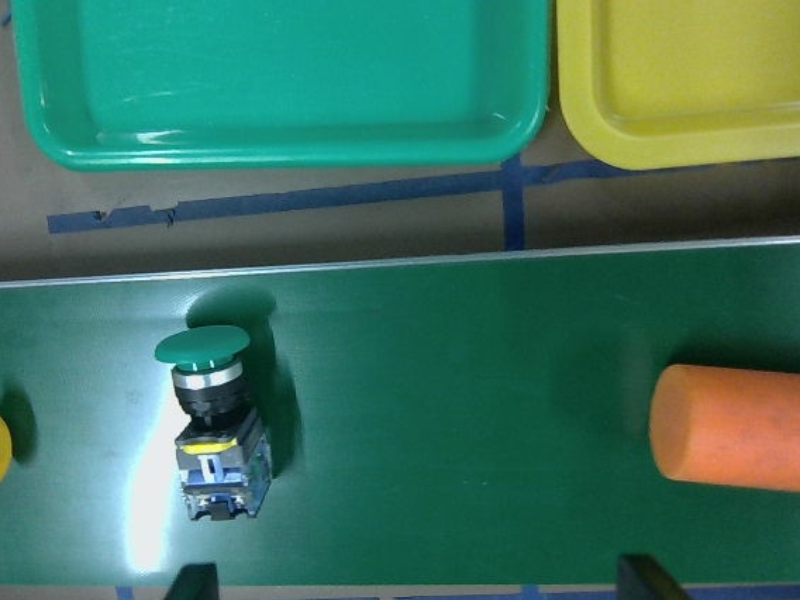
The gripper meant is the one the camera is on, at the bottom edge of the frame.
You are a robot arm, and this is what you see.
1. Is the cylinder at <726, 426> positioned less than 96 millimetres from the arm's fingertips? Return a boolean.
False
